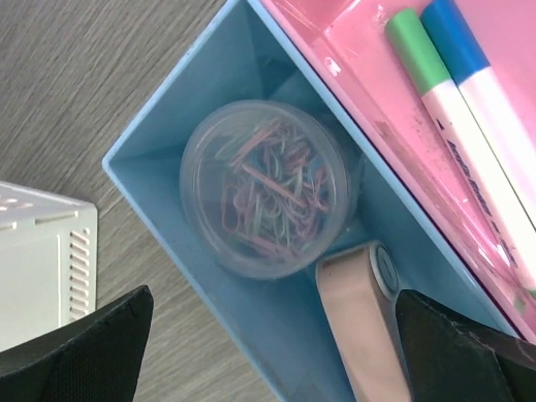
Q1. I need to line up with the light-blue bin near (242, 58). How far sideways?
A1. left: 1.1 cm

Q2. From the tips of the fingers, how far forward along the approach axis is the light-blue bin?
A2. about 4.9 cm

